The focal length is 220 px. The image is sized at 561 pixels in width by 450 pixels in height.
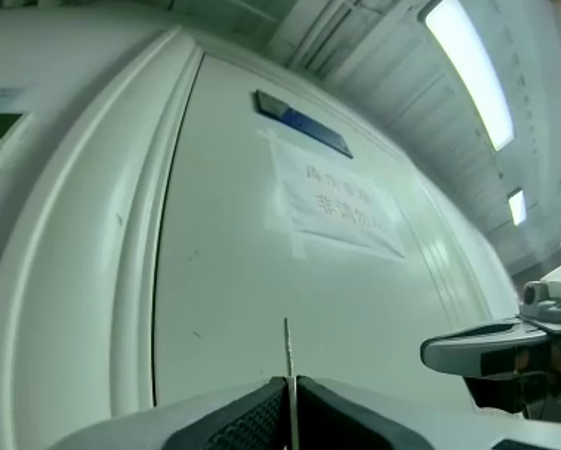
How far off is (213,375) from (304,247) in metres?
0.187

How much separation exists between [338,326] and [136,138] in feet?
1.050

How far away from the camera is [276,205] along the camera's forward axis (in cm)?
30.9

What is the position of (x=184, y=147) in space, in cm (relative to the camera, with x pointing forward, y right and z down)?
(28.4, -12.6, -10.6)

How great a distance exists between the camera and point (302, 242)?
29.2 cm

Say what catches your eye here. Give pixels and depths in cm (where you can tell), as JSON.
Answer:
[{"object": "white door", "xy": [249, 261], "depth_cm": 23.2}, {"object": "thin metal key", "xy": [287, 361]}]

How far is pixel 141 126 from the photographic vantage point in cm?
24.4

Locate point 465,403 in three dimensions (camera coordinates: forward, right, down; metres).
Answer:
(0.272, 0.374, 0.337)

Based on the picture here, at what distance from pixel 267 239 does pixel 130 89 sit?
0.280 m

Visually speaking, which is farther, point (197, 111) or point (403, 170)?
point (403, 170)

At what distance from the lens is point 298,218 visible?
1.042 ft

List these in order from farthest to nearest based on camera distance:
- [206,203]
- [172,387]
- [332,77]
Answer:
[332,77], [206,203], [172,387]

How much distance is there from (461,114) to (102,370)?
6.835 ft

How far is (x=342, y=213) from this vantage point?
389 millimetres

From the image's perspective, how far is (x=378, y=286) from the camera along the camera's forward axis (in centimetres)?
32.4

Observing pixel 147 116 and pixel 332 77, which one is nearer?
pixel 147 116

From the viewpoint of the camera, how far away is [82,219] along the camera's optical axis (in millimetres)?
144

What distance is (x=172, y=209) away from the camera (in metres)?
0.220
